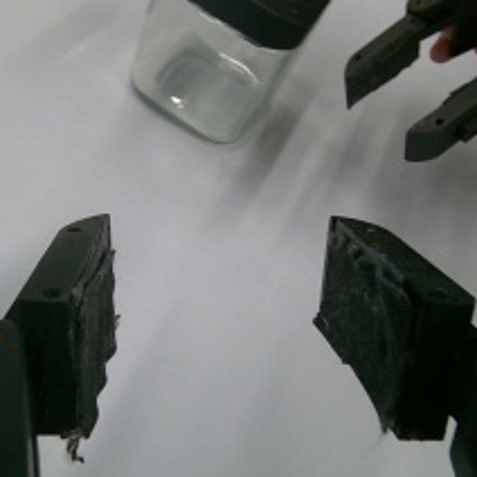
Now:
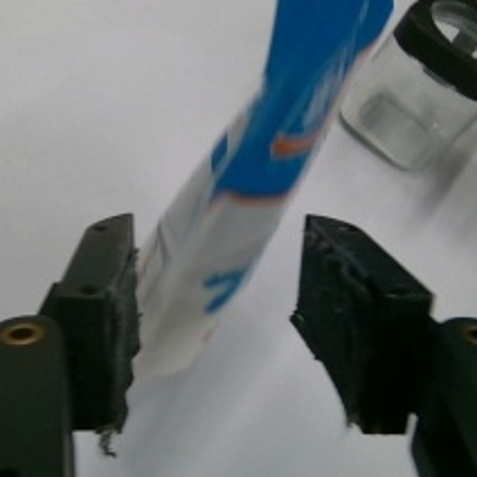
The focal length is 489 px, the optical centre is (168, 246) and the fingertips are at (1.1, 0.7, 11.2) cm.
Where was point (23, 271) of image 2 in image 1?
out of view
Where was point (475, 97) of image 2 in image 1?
[270, 45]
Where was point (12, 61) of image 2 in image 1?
out of view
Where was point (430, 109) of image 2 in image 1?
[237, 62]
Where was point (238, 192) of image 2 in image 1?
out of view
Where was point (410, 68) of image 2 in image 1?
[194, 15]
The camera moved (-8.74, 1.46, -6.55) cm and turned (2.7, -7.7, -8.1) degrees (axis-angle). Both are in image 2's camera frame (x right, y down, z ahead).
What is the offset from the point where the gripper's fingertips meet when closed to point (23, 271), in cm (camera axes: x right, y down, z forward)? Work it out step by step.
Same point in image 1: out of view, so can't triangulate
Depth by eye ≈ 22.0 cm
Right of the camera = (x - centre x) * depth / focal length = (23 - 168) * 22.0 / 489 = -6.5 cm
Down from the camera = (y - centre y) * depth / focal length = (271 - 246) * 22.0 / 489 = 1.1 cm
Offset = (right, down, depth) - fingertips = (-6.5, 1.1, 22.0) - (1.1, 0.7, 11.2) = (-7.6, 0.4, 10.8) cm
Would closing now pinch that exact spot? no
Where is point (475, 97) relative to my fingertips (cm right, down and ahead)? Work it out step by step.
Same point in image 1: (270, 45)
Lens distortion: small
Without the rotation = (270, 45) rotated by (-2.7, 7.7, 8.1) degrees = (365, 85)
Shift in x = 365 - 475 = -110 px
Pixels from centre = 365 - 168 = 197 px
Depth = (focal length * move right - pixels from centre * move ahead) / shift = (489 * (-8.74) - 197 * (-6.55)) / (-110) = (-4273.86 - (-1290.35)) / (-110) = -2983.51 / (-110) = 27.1 cm
Right of the camera ≈ 17.2 cm
Down from the camera ≈ -8.3 cm
Offset = (right, down, depth) - fingertips = (17.2, -8.3, 27.1) - (1.1, 0.7, 11.2) = (16.1, -9.0, 15.9) cm
Would closing now pinch that exact spot? no
